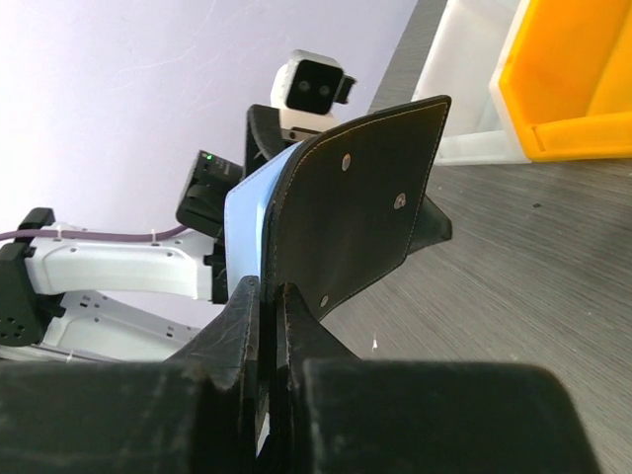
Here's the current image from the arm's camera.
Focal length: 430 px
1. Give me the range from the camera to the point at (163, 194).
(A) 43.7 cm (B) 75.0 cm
B
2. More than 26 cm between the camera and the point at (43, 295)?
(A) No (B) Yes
B
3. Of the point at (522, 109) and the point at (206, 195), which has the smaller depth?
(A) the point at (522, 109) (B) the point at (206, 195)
A
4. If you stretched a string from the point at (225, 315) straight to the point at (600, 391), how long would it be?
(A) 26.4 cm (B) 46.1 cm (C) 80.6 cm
A
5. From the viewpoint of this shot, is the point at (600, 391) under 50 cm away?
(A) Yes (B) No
A
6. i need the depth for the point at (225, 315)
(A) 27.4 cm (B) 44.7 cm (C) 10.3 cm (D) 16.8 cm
C
